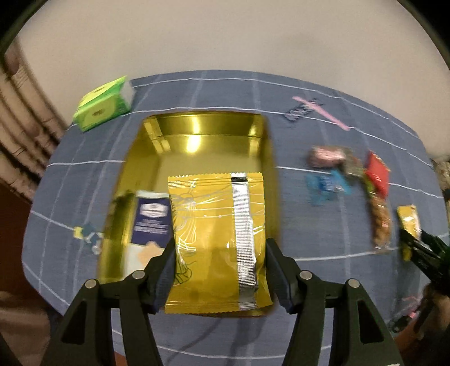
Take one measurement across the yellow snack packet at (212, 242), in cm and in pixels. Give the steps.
True size ≈ 5.3 cm
Edges: (175, 244), (264, 241)
Apparent size = √((264 - 175)² + (244 - 241)²) = 89 px
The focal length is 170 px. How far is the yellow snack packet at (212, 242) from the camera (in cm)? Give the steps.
Distance = focal length · true size / apparent size = 170 · 5.3 / 89 = 10.1 cm
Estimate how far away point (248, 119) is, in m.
0.221
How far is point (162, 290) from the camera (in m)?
0.072
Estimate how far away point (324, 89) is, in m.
0.335
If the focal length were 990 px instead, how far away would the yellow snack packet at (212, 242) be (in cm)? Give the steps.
Distance = focal length · true size / apparent size = 990 · 5.3 / 89 = 59.0 cm
